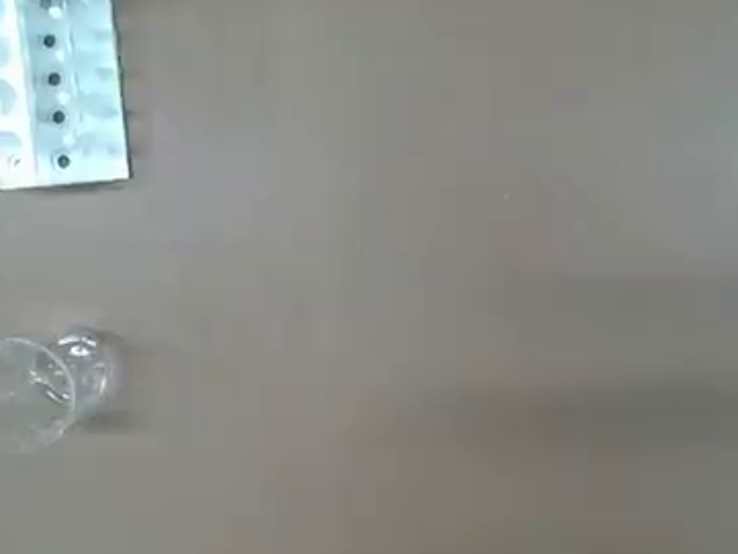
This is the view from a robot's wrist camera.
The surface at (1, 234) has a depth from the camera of 0.614 m.
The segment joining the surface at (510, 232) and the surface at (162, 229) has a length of 0.265 m.
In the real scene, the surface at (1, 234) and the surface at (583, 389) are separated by 0.467 m, point to point.
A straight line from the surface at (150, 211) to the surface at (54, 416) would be 0.179 m long.
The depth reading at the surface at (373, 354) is 0.611 m.
